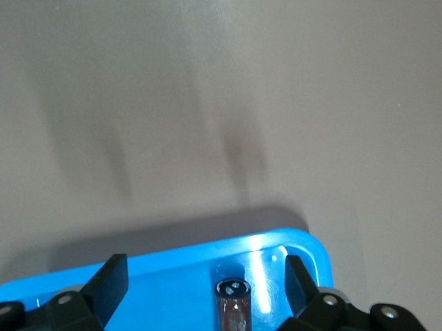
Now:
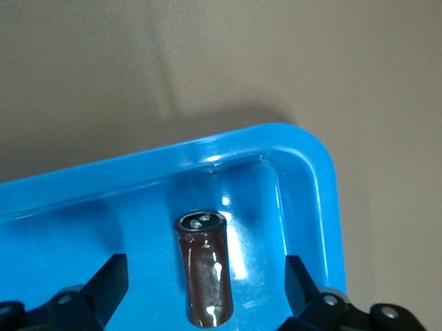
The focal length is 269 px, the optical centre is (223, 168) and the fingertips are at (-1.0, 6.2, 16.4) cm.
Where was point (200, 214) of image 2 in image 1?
[232, 281]
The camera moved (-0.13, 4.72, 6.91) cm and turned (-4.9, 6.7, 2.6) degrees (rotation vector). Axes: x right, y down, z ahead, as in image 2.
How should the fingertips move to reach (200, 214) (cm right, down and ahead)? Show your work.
Same point in image 1: (232, 281)
Lens distortion: small
Corrected for the turn = (232, 281) rotated by (4.9, -6.7, -2.6) degrees = (205, 255)
Shift in y = 255 - 214 = 41 px
Pixels from centre = 255 - 168 = 87 px
Depth = (focal length · move down - pixels from centre · move ahead) / shift = (269 · 4.72 - 87 · 6.91) / 41 = (1269.68 - 601.17) / 41 = 668.51 / 41 = 16.3 cm
Right of the camera = (x - centre x) · depth / focal length = (200 - 223) · 16.3 / 269 = -1.4 cm
Down from the camera = (y - centre y) · depth / focal length = (214 - 168) · 16.3 / 269 = 2.8 cm
From the fingertips = (right, down, depth) - fingertips = (-1.4, 2.8, 16.3) - (-1.0, 6.2, 16.4) = (-0.4, -3.4, -0.1) cm
Between the fingers? no
